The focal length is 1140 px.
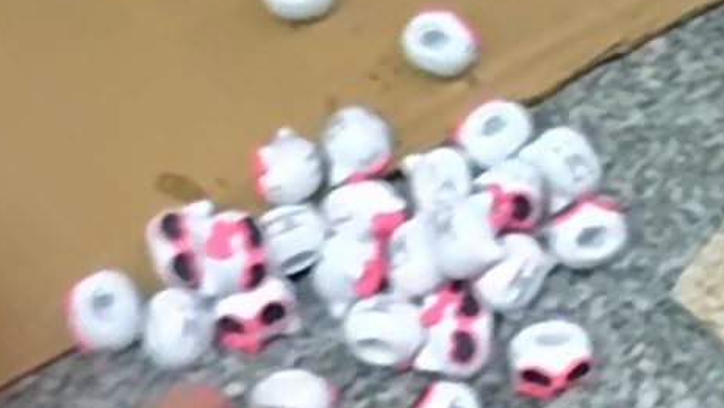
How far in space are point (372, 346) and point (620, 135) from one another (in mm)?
120

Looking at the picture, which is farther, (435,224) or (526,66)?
(526,66)

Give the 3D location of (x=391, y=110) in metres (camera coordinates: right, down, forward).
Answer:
(0.011, -0.033, 0.401)

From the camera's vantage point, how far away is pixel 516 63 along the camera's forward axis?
408mm

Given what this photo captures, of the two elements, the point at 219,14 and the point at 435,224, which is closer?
the point at 435,224

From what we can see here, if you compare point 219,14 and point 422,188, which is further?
point 219,14

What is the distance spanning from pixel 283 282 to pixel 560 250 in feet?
0.30

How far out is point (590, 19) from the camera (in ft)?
1.36

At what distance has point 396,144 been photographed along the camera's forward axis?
39.0cm

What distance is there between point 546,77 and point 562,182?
1.92 inches

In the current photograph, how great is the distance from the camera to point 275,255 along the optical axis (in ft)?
1.23

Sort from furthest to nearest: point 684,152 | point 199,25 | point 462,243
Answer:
point 199,25 > point 684,152 > point 462,243

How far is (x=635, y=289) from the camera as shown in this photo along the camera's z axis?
0.38 m

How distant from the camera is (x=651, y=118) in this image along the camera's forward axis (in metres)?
0.40

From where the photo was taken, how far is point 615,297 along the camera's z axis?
37.6cm

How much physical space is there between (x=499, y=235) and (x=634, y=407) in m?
0.07

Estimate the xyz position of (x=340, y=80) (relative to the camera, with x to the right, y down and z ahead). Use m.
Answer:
(-0.008, -0.045, 0.413)

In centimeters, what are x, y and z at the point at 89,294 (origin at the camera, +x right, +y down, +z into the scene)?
(-8.6, 2.8, 37.0)

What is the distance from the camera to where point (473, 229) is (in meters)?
0.36

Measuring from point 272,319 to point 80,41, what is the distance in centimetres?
14.6

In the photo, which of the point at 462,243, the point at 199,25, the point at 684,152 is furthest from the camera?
the point at 199,25

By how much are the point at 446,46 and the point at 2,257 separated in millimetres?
170

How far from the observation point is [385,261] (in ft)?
1.21
